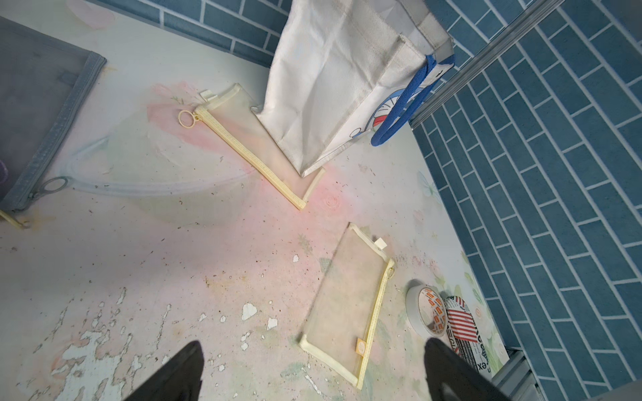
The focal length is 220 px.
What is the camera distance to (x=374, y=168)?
567mm

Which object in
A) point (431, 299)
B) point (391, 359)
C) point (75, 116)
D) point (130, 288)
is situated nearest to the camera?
point (130, 288)

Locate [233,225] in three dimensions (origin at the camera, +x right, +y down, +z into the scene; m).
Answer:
(-0.116, 0.014, 0.324)

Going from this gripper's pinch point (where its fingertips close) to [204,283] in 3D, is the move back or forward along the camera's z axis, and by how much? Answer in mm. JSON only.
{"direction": "forward", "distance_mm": 183}

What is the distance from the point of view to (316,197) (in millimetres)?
426

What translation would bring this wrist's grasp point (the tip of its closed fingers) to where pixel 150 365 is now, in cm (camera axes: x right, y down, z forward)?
(-16.5, 9.2, 13.2)

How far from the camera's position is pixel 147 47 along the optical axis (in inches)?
14.21

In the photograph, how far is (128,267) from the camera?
0.25 m

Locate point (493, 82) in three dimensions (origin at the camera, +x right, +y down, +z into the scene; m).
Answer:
(0.523, -0.362, 0.657)

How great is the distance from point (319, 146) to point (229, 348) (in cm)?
30.1

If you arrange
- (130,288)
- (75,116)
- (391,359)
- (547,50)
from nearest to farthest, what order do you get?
(130,288) → (75,116) → (391,359) → (547,50)

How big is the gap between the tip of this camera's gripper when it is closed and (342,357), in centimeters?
28.5

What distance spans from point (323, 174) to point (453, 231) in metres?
0.47

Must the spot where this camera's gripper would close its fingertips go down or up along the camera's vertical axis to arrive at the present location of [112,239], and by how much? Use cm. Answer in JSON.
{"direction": "up", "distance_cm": 2.6}

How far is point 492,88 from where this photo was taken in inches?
26.02

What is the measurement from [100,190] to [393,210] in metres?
0.52

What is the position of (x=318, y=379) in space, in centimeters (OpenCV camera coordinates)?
(0.7, 21.0, 30.7)

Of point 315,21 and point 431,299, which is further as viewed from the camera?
point 431,299

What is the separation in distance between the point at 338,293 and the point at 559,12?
818mm

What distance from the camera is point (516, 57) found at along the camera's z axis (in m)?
0.61

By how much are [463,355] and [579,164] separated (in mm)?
496

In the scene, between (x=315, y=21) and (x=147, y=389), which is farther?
(x=315, y=21)

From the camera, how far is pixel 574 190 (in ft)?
1.74

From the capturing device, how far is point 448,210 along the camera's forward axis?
2.514 ft

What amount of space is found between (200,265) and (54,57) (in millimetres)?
307

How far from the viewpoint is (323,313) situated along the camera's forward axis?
1.135ft

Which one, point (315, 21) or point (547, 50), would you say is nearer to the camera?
point (315, 21)
